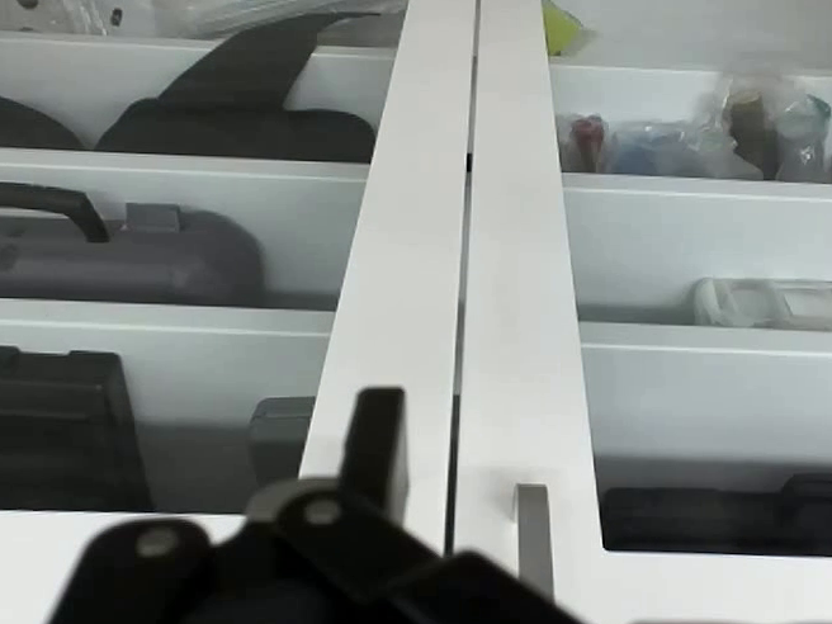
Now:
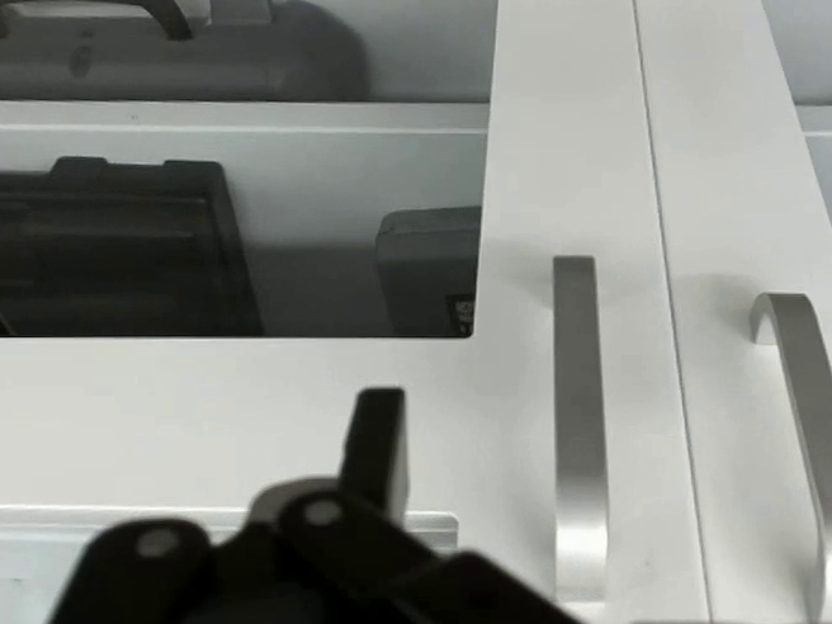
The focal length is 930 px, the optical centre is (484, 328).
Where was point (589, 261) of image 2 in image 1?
hidden
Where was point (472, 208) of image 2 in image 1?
hidden
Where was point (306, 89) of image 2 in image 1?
[204, 288]
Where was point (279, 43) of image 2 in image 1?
[184, 248]
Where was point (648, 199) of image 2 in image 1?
[448, 403]
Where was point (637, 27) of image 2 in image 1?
[465, 259]
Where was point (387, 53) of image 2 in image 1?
[282, 257]
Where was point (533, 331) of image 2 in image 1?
hidden
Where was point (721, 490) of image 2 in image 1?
out of view
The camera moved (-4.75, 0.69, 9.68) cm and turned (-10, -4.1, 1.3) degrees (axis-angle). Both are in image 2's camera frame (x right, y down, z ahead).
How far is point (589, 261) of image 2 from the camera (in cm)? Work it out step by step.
Match in image 1: hidden, so can't triangulate
Depth: about 28.4 cm
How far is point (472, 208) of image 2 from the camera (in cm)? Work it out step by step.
Match in image 1: hidden, so can't triangulate
Depth: about 52.0 cm
